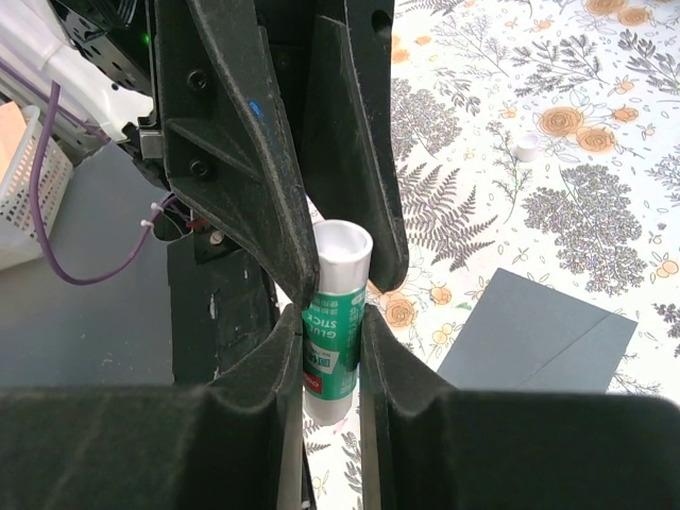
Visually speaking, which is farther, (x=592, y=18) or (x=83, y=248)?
(x=83, y=248)

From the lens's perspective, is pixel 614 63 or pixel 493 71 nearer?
pixel 614 63

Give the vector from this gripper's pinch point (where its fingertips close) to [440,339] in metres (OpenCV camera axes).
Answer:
(0.087, 0.049, 0.207)

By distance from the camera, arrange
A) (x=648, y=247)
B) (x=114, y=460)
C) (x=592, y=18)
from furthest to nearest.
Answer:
1. (x=592, y=18)
2. (x=648, y=247)
3. (x=114, y=460)

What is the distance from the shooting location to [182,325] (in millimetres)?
466

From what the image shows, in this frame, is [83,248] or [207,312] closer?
[207,312]

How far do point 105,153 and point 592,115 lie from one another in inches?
28.26

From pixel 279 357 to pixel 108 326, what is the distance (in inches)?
19.52

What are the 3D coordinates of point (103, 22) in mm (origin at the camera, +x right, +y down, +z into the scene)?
(-125, -125, 219)

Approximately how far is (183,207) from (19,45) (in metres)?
0.246

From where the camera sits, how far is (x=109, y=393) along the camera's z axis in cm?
3.4

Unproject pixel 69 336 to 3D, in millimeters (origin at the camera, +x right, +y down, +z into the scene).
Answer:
(-343, 97, 523)

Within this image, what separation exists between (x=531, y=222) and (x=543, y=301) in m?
0.078

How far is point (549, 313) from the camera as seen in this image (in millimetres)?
333

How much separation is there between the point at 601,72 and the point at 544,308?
10.74 inches

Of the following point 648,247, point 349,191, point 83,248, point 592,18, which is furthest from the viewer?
point 83,248

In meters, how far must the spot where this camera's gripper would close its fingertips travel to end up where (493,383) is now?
0.226

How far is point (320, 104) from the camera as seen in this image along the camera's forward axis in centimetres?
14.2

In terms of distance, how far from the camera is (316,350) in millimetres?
126

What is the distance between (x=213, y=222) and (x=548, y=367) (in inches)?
11.16

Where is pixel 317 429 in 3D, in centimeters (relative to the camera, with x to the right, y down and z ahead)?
(-2.0, 14.6, 35.8)

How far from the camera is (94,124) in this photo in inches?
28.63

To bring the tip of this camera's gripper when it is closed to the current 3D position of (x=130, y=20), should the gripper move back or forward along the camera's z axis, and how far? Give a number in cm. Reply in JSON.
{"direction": "forward", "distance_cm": 6.9}

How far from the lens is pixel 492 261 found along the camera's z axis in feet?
1.225

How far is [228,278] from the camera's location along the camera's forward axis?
477 mm

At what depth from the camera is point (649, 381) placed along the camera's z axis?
29.0 cm

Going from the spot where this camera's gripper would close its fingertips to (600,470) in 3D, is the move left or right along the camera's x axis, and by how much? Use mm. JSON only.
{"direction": "right", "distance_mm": 20}
